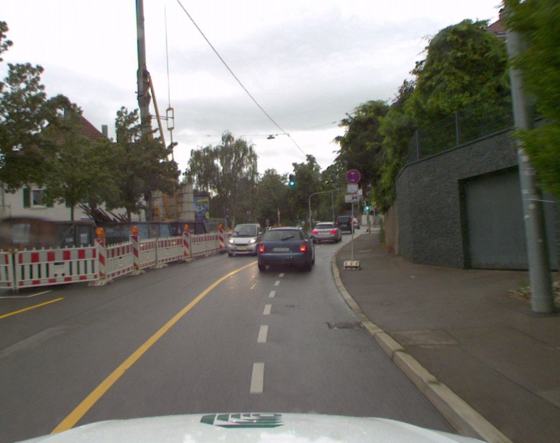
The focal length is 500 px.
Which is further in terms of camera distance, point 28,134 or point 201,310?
point 28,134

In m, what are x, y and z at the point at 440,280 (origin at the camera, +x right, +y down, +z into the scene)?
(3.38, 1.24, 11.05)

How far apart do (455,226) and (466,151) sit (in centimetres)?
198

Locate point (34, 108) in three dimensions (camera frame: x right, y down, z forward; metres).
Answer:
(-7.06, -3.17, 13.62)

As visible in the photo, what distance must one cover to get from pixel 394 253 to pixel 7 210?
96.2 feet

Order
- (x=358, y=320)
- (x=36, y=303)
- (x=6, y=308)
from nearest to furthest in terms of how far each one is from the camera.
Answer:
(x=358, y=320) → (x=6, y=308) → (x=36, y=303)

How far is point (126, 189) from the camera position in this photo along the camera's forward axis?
84.9 feet

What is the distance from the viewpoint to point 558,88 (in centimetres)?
520

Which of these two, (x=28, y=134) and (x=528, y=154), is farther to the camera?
(x=28, y=134)

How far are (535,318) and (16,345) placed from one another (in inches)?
267

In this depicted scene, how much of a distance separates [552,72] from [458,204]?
28.0ft

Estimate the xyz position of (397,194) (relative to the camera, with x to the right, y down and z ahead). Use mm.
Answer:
(4160, -952, 18658)

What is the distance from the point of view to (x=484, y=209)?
42.3ft

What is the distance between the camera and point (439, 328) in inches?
261

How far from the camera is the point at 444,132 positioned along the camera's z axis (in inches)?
713

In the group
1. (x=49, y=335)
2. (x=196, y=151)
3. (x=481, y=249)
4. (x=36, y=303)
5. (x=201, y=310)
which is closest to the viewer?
(x=49, y=335)

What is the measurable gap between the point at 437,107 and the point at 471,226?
5673 mm

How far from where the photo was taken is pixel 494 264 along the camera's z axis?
494 inches

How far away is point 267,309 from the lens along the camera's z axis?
881 centimetres

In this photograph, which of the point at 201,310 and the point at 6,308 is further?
the point at 6,308

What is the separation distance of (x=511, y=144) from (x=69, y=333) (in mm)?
6400

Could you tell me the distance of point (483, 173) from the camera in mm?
12853

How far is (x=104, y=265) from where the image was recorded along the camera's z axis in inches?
528
